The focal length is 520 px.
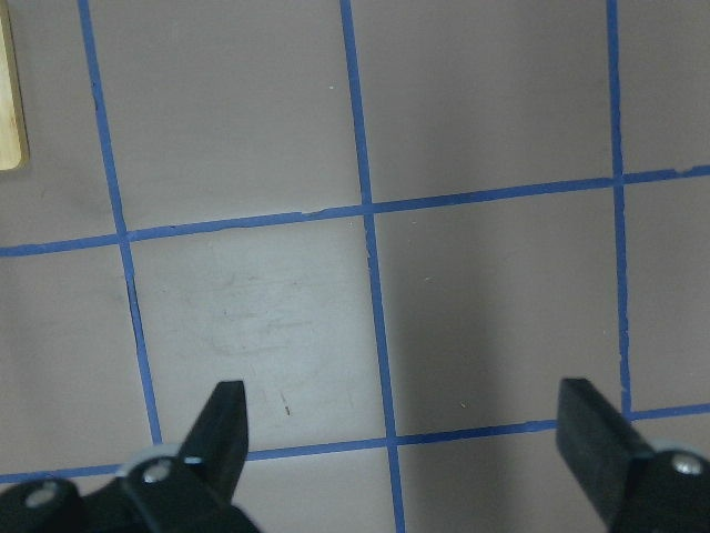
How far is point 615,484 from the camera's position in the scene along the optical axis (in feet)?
0.361

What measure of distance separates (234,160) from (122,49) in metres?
0.143

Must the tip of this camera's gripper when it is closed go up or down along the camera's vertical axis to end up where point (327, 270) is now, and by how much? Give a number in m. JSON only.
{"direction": "up", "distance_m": 0.033}

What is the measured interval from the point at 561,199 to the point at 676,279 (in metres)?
0.140

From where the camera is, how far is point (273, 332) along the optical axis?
0.519 m

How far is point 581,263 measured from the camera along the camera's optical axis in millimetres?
506

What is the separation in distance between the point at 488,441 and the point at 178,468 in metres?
0.483

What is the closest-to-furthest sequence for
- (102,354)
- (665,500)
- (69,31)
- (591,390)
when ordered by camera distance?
1. (665,500)
2. (591,390)
3. (69,31)
4. (102,354)

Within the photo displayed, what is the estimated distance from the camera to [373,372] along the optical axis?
0.524m

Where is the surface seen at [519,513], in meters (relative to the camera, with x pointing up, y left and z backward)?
(-0.262, -0.164, -0.545)

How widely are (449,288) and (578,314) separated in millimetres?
131

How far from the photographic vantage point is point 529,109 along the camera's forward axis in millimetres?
486

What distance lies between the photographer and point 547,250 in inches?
19.85

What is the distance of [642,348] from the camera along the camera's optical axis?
0.518 metres

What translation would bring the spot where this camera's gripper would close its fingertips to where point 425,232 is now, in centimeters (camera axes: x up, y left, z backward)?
(6.9, -4.8, -34.4)

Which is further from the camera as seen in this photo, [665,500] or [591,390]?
[591,390]

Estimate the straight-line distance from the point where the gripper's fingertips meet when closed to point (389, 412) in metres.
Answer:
0.387

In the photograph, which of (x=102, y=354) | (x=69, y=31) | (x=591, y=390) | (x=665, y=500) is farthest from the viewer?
(x=102, y=354)

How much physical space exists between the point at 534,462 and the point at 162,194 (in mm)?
461

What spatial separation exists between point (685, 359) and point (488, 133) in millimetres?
301

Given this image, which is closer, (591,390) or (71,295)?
(591,390)

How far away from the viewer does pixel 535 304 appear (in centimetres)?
51.2

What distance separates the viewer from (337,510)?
0.545m

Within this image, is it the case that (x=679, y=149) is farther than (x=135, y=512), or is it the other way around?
(x=679, y=149)

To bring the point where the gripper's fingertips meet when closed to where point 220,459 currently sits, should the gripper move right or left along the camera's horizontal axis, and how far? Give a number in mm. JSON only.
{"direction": "left", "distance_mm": 45}

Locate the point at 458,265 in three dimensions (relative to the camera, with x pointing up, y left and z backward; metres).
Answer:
(-0.001, -0.092, -0.507)

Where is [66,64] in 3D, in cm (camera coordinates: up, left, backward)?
(18.6, 27.9, -48.3)
